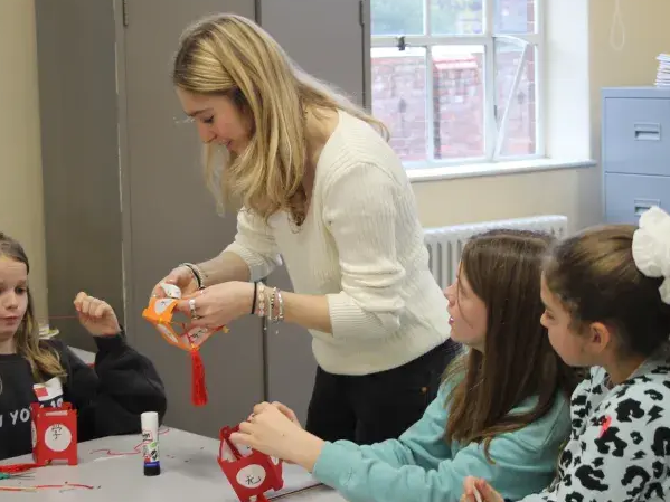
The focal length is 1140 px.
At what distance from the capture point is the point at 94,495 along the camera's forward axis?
203cm

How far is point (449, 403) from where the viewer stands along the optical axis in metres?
2.01

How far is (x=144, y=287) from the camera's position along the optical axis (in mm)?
3380

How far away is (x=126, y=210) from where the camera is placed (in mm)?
3334

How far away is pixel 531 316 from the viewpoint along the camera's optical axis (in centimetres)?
191

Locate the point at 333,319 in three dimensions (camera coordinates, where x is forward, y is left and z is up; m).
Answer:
(2.16, 0.00, -0.13)

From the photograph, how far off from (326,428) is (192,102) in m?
0.74

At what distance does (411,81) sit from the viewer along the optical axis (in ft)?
16.6

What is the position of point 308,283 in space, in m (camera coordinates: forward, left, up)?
(2.34, 0.05, -0.07)

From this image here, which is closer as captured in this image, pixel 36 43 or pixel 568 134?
pixel 36 43

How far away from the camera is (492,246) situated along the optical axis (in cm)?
194

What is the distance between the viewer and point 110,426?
2496mm

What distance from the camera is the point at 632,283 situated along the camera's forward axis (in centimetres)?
158

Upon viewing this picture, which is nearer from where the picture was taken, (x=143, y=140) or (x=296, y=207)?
(x=296, y=207)

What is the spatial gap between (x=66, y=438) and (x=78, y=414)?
0.30 metres

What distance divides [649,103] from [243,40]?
10.9 feet

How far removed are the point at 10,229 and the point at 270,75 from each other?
181cm

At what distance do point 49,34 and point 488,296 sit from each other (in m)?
2.16

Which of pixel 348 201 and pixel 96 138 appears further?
pixel 96 138

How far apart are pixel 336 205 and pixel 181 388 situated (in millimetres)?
1518

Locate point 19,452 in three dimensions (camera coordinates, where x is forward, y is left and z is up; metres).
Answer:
(2.41, 0.67, -0.43)

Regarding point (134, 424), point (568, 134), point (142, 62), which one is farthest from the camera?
point (568, 134)

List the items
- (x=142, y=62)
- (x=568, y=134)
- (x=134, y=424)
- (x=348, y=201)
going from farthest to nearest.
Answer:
1. (x=568, y=134)
2. (x=142, y=62)
3. (x=134, y=424)
4. (x=348, y=201)
